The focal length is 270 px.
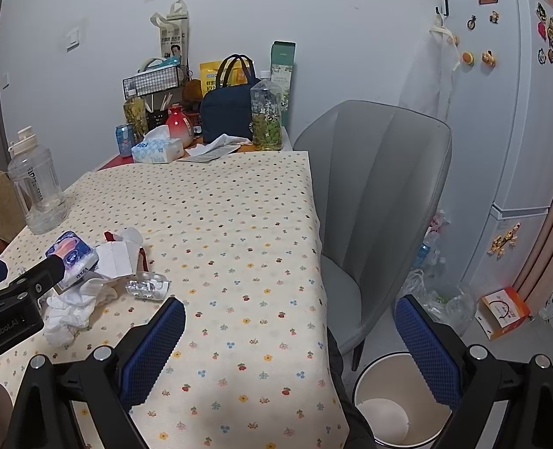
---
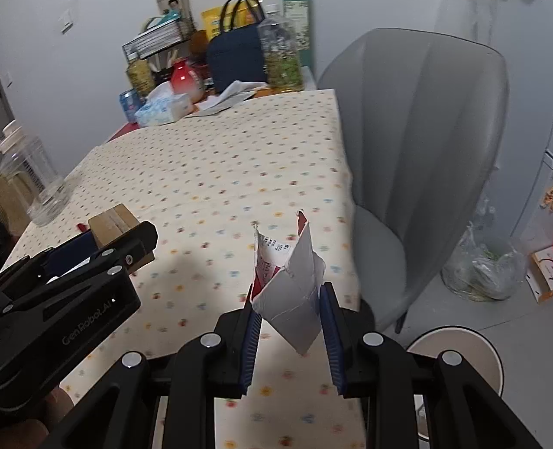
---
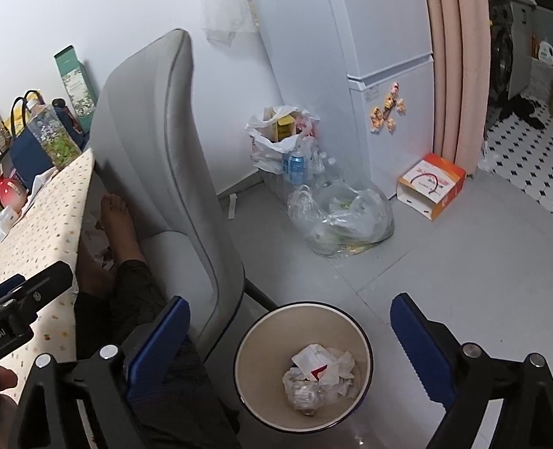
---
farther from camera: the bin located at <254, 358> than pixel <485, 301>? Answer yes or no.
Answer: no
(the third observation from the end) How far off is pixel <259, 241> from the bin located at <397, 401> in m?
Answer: 0.650
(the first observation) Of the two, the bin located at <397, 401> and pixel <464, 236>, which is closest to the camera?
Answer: bin located at <397, 401>
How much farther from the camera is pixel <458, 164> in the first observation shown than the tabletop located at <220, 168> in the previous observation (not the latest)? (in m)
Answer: 0.559
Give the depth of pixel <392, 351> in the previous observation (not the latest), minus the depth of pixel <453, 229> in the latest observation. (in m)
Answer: -0.832
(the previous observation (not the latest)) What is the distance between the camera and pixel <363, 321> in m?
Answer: 0.089
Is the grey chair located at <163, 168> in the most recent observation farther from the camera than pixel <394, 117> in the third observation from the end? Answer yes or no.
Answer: no
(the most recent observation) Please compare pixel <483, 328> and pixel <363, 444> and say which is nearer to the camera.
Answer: pixel <363, 444>
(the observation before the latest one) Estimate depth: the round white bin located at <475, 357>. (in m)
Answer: 0.399
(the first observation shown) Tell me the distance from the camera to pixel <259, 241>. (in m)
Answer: 0.383
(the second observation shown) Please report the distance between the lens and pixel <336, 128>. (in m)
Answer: 0.429
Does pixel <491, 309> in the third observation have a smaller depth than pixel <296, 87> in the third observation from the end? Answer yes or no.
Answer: yes
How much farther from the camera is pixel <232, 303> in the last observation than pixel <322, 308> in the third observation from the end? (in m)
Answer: 0.240
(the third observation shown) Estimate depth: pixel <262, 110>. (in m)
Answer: 1.177
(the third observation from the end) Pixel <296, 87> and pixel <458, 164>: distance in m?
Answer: 0.778
